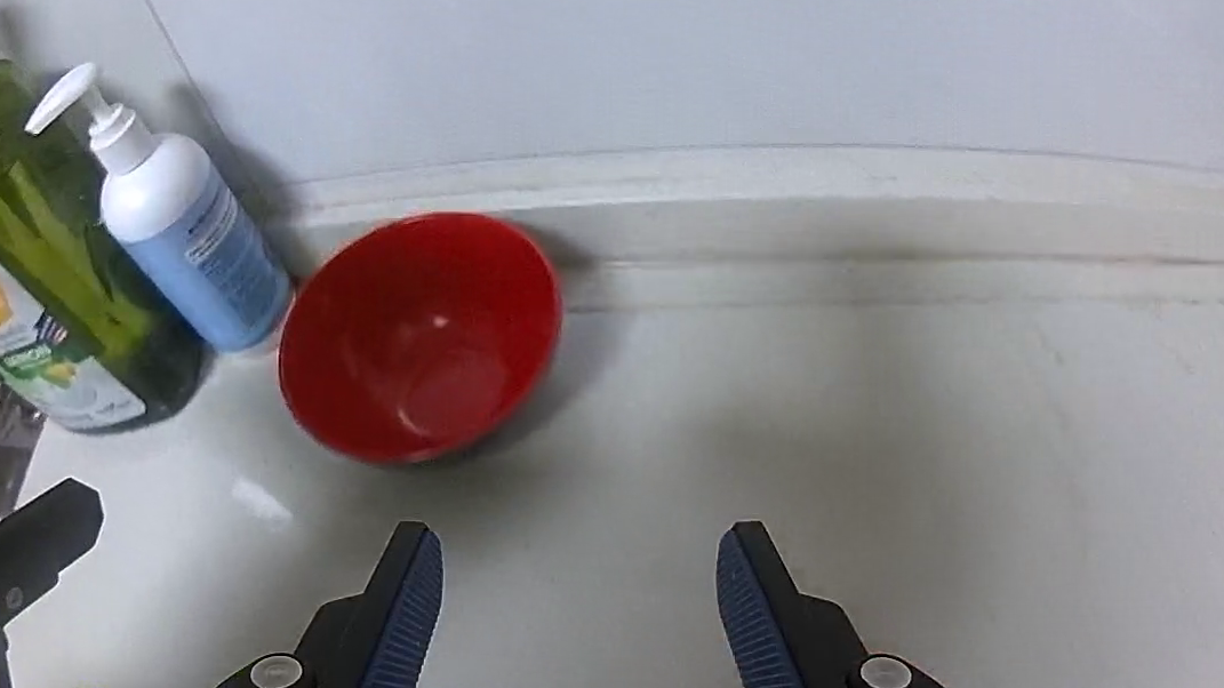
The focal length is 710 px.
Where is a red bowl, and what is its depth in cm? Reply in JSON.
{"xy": [418, 338], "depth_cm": 31.9}
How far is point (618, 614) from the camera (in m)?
0.258
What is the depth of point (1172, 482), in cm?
24.2
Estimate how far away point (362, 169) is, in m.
0.334
